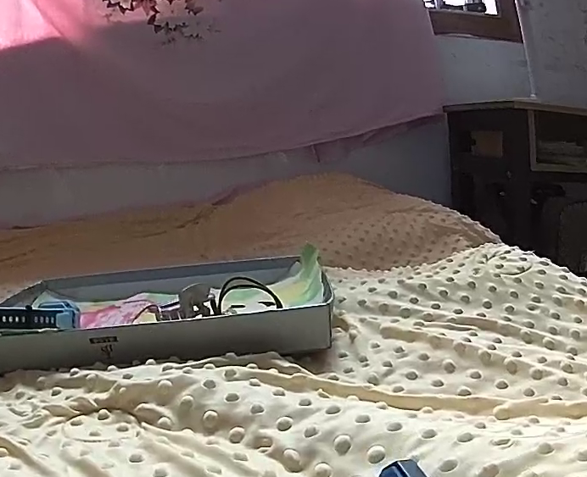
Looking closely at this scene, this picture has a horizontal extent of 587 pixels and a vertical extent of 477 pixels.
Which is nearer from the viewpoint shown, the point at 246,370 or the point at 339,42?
the point at 246,370

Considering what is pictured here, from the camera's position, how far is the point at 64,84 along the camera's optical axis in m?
1.30

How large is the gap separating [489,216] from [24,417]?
1.23 m

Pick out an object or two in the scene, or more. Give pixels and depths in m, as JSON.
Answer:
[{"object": "small metal trinket", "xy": [198, 300], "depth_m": 0.446}, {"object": "blue strap", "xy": [24, 318], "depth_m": 0.390}, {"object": "shallow grey box", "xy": [138, 351], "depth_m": 0.385}]

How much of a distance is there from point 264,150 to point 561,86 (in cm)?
99.9

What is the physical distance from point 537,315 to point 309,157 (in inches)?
40.62

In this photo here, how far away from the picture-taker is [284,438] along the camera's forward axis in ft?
0.92

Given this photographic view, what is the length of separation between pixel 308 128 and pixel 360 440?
1182mm

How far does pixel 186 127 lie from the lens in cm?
135.3

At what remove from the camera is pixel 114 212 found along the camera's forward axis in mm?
1369

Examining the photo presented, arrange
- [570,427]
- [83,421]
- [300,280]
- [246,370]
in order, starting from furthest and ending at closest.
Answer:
[300,280]
[246,370]
[83,421]
[570,427]

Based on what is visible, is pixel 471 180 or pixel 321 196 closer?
pixel 321 196

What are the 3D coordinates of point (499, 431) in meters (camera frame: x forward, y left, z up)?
(0.248, -0.114, -0.094)

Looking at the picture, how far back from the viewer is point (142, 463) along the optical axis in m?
0.26

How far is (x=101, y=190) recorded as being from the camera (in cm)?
136.7

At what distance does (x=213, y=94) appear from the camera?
134.8cm

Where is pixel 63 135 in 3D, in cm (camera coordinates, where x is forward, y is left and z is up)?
(131.7, 61.2, 29.8)

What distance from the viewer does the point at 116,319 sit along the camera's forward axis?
1.717 ft
